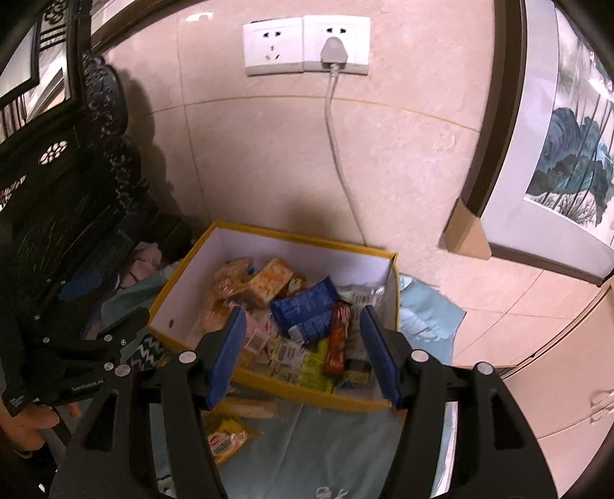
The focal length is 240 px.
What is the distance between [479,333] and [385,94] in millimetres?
693

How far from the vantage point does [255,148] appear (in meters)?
0.348

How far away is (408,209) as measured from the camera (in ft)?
1.162

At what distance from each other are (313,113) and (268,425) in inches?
17.43

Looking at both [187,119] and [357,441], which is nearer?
[357,441]

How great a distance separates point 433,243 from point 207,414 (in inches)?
18.31

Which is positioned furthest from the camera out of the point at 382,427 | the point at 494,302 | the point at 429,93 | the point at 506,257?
the point at 494,302

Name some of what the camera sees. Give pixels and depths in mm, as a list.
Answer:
- blue packet [303, 307]: 351 mm
- red chocolate bar [337, 337]: 315 mm

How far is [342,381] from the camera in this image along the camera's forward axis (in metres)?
0.291

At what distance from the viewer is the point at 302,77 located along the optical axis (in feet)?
0.832

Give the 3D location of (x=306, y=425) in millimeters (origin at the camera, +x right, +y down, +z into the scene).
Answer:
(3, 247, 265)

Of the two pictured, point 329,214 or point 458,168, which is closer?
point 458,168

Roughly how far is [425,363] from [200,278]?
385 millimetres

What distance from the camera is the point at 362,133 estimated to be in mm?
291

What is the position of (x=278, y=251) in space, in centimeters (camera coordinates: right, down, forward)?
(-4.5, 0.1, 40.7)

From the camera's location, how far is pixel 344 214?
0.396 meters

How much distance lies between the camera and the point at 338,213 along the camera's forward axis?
0.397 metres

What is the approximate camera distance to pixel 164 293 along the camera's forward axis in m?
0.291
